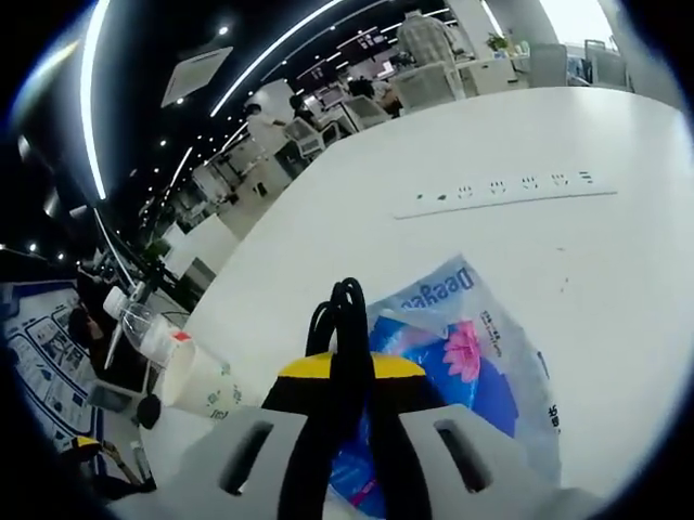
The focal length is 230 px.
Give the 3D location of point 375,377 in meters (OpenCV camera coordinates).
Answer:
(0.010, 0.050, 0.085)

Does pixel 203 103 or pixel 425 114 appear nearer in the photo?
pixel 425 114

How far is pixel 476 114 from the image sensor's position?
42.2cm

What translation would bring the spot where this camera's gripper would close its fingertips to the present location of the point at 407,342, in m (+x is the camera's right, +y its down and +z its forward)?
(0.024, 0.000, 0.007)

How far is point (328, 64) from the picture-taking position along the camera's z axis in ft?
7.593

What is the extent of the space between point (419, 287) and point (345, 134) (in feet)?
9.970

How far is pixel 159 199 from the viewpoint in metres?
3.987

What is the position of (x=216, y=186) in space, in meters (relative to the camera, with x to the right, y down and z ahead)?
(-3.311, -1.688, 4.737)

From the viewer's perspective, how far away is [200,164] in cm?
435.5

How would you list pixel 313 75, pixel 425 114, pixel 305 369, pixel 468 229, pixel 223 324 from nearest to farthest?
pixel 305 369 → pixel 468 229 → pixel 223 324 → pixel 425 114 → pixel 313 75

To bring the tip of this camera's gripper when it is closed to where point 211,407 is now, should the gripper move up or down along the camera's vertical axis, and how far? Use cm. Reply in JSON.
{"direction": "down", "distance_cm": 8.5}

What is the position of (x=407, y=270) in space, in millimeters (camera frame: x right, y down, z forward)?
(55, 15, 224)

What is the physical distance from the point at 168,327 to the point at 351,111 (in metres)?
2.515

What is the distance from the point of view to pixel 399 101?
1.748 metres

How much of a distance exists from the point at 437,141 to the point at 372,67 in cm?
277.8

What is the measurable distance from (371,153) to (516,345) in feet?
1.777

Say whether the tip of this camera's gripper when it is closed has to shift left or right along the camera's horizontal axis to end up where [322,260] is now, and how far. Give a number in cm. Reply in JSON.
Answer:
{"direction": "left", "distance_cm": 5.1}

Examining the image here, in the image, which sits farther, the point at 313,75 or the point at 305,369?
the point at 313,75

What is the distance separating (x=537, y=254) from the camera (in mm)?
152

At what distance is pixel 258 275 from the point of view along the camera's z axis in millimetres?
392

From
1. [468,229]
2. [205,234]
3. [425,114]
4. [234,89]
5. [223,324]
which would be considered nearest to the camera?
[468,229]

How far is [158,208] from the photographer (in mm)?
4003

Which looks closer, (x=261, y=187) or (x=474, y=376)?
(x=474, y=376)

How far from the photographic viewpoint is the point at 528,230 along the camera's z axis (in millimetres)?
172

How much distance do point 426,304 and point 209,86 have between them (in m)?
4.649

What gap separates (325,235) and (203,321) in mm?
323

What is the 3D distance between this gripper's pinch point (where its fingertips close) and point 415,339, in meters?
0.030
